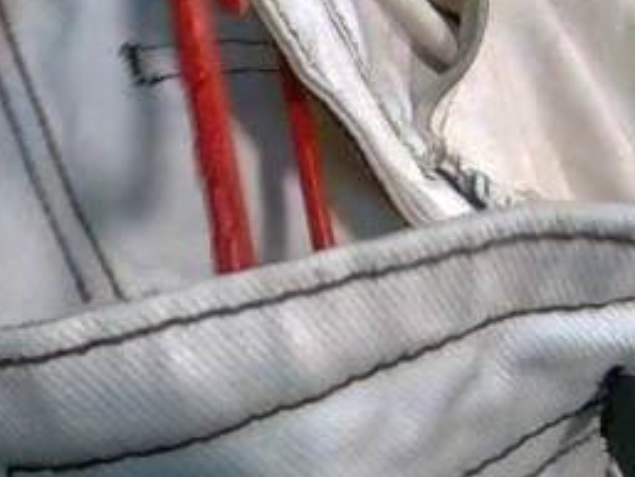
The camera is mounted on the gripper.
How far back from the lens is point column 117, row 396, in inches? 3.0 inches
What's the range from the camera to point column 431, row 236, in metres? 0.086 metres
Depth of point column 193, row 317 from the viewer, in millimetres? 75 millimetres
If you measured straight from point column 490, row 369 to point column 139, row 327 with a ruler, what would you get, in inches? 1.4 inches
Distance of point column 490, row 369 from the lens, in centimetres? 9.4 centimetres
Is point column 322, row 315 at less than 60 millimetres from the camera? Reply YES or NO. NO
